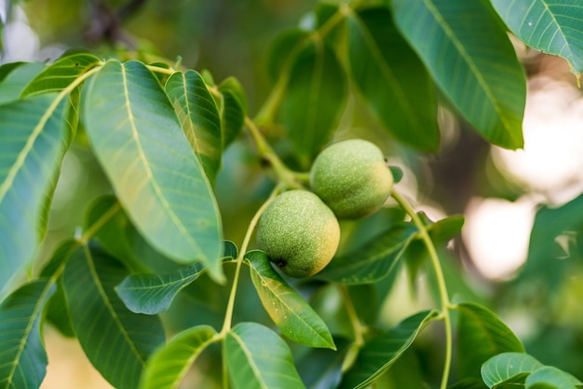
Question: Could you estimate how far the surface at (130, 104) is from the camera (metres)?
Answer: ~0.416 m

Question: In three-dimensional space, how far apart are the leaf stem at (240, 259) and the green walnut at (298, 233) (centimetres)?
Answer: ~3.3 cm

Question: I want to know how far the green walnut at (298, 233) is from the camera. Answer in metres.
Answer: ~0.468 m

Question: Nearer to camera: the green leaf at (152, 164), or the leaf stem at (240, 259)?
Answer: the green leaf

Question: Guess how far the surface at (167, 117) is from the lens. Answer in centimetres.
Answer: ~42.3 cm

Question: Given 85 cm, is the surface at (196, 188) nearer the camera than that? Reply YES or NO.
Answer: YES

